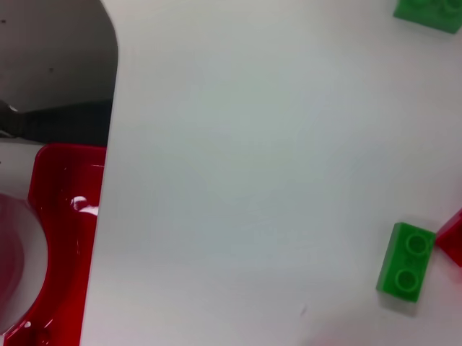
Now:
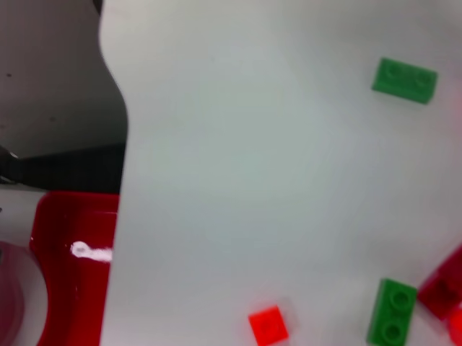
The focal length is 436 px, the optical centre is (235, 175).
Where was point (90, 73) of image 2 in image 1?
[88, 20]
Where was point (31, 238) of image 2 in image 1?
[29, 191]
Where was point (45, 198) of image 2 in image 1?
[43, 150]
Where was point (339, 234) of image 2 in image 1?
[351, 176]
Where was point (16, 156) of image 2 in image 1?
[16, 110]
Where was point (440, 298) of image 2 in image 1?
[460, 244]
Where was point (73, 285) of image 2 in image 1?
[74, 239]
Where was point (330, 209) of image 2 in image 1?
[342, 149]
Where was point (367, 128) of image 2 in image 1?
[386, 61]
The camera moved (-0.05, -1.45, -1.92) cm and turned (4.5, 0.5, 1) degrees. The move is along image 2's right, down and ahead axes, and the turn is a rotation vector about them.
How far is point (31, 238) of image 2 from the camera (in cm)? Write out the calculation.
In image 1: (29, 191)
Lens distortion: small
With the camera's turn undone = (29, 191) rotated by (-4.5, -0.5, -1) degrees = (24, 229)
Disparity in y = 229 - 238 = -9 px, too small to triangulate
Estimated depth: about 66.3 cm
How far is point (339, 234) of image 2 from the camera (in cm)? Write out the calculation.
In image 1: (351, 176)
Lens distortion: small
With the camera's turn undone = (351, 176) rotated by (-4.5, -0.5, -1) degrees = (348, 208)
Disparity in y = 208 - 234 = -26 px
Pixels from centre = 208 - 175 = 33 px
Depth = (focal length * move down - pixels from centre * move ahead) / disparity = (436 * (-1.45) - 33 * (-1.92)) / (-26) = (-632.2 - (-63.36)) / (-26) = -568.84 / (-26) = 21.9 cm
